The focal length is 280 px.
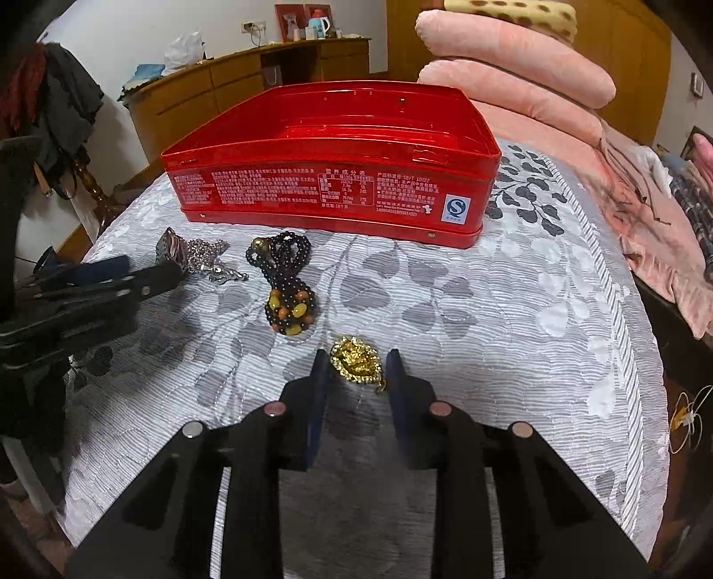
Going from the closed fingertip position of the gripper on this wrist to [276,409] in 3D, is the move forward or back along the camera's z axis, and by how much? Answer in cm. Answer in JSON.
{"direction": "back", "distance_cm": 5.6}

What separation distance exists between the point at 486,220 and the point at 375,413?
0.162 metres

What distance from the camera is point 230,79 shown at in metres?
1.117

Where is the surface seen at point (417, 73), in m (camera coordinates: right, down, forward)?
(0.798, -2.944, 2.757)

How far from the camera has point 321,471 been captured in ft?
0.318

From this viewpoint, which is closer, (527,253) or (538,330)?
(538,330)

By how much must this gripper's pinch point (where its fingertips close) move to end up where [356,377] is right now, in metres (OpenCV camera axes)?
(-0.002, 0.002, -0.009)

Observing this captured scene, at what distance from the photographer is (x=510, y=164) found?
0.254 meters

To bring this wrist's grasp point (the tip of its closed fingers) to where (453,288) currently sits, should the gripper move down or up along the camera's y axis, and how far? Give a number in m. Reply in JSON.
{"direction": "up", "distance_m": 0.038}

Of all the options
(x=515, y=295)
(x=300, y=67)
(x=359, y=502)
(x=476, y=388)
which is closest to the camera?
(x=359, y=502)

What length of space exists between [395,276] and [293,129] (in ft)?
0.981

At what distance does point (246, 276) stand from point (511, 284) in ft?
0.544

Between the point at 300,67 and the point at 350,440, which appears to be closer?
the point at 350,440

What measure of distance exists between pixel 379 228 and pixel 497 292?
8.5cm

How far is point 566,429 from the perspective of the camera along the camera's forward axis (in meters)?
0.095

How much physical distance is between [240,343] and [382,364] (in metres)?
0.075

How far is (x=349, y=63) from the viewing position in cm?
182.5

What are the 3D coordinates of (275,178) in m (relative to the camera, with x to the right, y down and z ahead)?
(-0.052, -0.072, 0.157)

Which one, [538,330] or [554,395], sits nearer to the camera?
[554,395]

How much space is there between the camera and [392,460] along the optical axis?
9.9 centimetres

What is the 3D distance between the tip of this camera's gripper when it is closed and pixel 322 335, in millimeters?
25

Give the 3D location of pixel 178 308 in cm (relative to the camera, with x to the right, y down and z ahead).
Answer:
(-11.6, 1.1, 14.9)

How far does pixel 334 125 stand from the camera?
0.323 metres

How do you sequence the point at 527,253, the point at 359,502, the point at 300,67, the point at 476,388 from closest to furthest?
the point at 359,502 → the point at 476,388 → the point at 527,253 → the point at 300,67

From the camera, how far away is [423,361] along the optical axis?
126 mm

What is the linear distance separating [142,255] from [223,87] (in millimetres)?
1597

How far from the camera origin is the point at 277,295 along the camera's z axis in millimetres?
138
